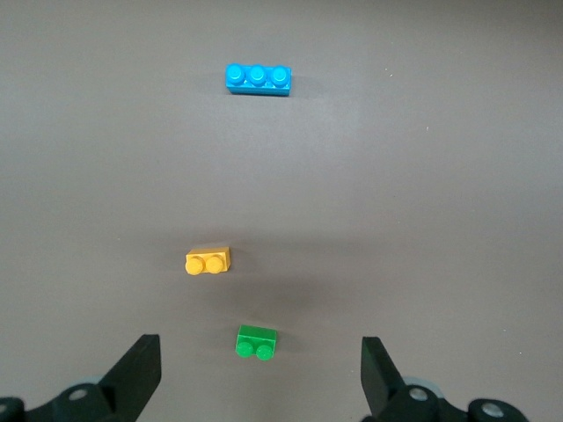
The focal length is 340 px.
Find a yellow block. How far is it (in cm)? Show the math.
Position in the image: (214, 259)
Opposite edges: (187, 262), (230, 259)
Apparent size = √((230 - 187)² + (262 - 259)²) = 43 px
Real size ≈ 6.5 cm
Depth = focal length · real size / apparent size = 340 · 6.5 / 43 = 51.4 cm
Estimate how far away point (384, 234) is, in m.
0.568
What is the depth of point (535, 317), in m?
0.594
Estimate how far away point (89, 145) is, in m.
0.539
